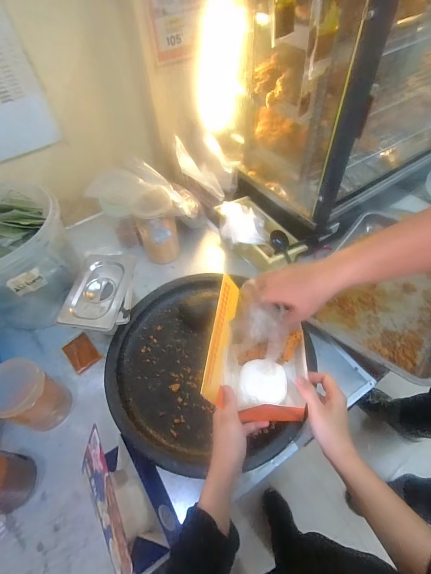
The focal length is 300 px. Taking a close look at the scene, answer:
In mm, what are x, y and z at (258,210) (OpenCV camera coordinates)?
(113, -201, 792)

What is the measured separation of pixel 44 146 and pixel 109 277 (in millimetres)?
426

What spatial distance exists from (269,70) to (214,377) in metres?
0.67

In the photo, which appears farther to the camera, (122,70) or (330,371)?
(122,70)

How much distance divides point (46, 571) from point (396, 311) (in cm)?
77.0

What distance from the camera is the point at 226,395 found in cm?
44.0

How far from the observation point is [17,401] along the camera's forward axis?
477 mm

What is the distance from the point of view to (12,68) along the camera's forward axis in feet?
2.16

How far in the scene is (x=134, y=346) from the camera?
0.58 metres

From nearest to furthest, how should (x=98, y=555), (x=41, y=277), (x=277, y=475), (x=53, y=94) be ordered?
(x=98, y=555), (x=41, y=277), (x=53, y=94), (x=277, y=475)

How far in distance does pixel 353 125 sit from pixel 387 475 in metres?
1.47

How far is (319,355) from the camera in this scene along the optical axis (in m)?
0.62

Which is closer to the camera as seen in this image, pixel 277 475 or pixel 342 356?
pixel 342 356

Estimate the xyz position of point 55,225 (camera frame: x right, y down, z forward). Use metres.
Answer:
(-0.305, -0.117, 0.576)

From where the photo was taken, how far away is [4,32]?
2.028 feet

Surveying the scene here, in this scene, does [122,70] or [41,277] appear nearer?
[41,277]

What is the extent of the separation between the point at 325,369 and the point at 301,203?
370mm

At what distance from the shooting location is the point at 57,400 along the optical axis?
0.55m

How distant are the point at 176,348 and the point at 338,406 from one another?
30.3 cm

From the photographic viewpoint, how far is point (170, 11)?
682 mm

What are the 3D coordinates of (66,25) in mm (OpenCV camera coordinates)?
(-333, -584, 675)

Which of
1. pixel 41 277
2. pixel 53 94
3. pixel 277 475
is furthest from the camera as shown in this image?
pixel 277 475

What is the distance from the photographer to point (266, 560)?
3.443 ft
